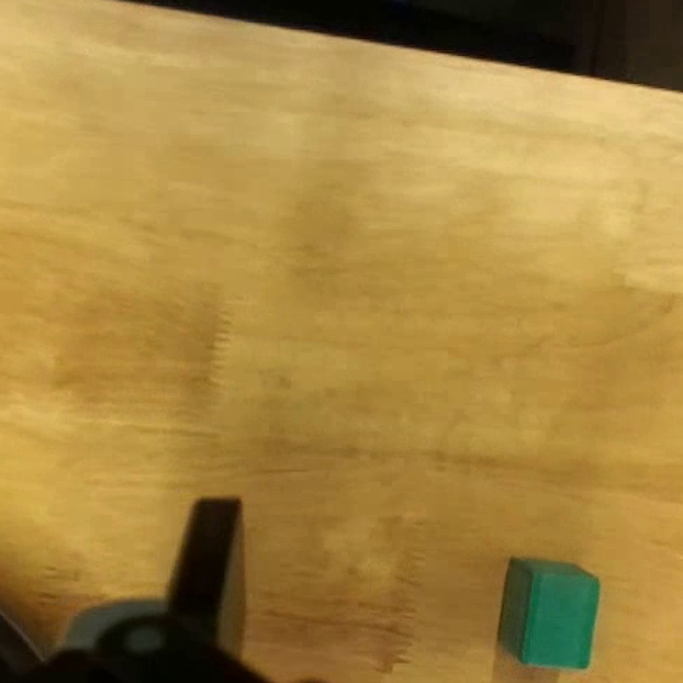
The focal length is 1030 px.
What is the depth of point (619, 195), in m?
0.382
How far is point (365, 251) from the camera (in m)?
0.380
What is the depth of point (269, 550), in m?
0.383
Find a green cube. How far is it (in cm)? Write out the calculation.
Location: (553, 612)
Edge pixels: (541, 667), (556, 562)
Apparent size = √((556 - 541)² + (667 - 562)²) = 106 px
Physical size ≈ 3.7 cm
Depth = focal length × physical size / apparent size = 1030 × 3.7 / 106 = 36.0 cm
